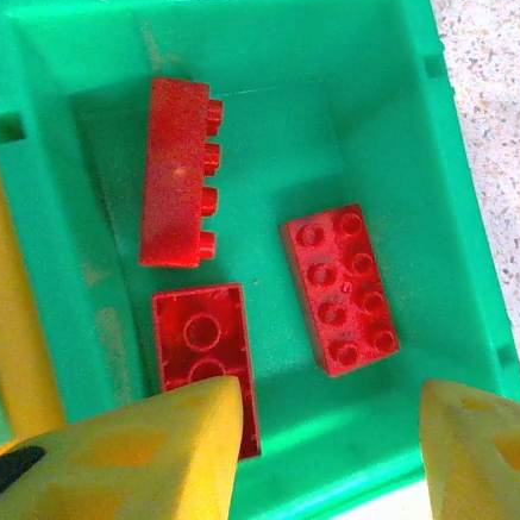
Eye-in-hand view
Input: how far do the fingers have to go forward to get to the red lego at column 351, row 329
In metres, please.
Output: 0.080 m more.
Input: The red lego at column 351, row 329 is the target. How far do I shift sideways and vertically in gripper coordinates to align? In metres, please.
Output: Go 0.008 m right and 0.045 m down.
